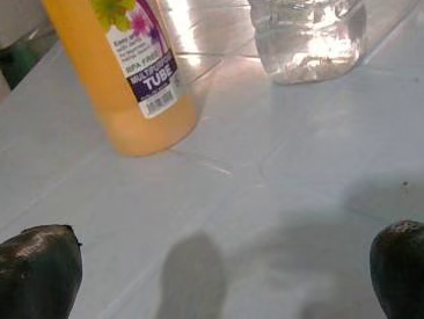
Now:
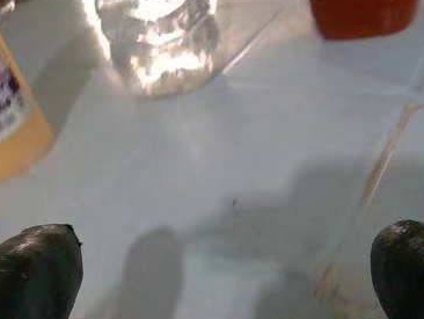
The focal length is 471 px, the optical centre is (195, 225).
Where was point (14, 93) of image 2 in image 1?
[173, 73]
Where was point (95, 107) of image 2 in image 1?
[232, 91]
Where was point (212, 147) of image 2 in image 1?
[368, 133]
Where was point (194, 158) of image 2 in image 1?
[349, 142]
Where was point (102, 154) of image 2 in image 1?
[249, 135]
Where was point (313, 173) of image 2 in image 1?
out of view
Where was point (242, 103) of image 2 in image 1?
[392, 92]
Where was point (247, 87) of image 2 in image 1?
[394, 77]
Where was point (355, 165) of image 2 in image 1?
out of view
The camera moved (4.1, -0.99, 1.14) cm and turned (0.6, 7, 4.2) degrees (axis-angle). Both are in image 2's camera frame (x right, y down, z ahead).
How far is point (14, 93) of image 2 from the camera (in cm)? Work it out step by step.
Same point in image 1: (173, 73)
Lens distortion: small
Corrected for the turn = (173, 73) rotated by (-0.6, -7, -4.2) degrees = (104, 80)
Disparity in x = 104 − 14 = 90 px
Pixels from centre = 104 − 195 = -91 px
Depth = (focal length × move right − pixels from centre × move ahead) ÷ disparity = (471 × 4.1 − (-91) × 1.14) ÷ 90 = (1931.1 − (-103.74)) ÷ 90 = 2034.84 ÷ 90 = 22.6 cm
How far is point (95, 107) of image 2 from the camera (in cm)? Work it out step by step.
Same point in image 1: (232, 91)
Lens distortion: small
Corrected for the turn = (232, 91) rotated by (-0.6, -7, -4.2) degrees = (165, 96)
Disparity in x = 165 − 95 = 70 px
Pixels from centre = 165 − 195 = -30 px
Depth = (focal length × move right − pixels from centre × move ahead) ÷ disparity = (471 × 4.1 − (-30) × 1.14) ÷ 70 = (1931.1 − (-34.2)) ÷ 70 = 1965.3 ÷ 70 = 28.1 cm
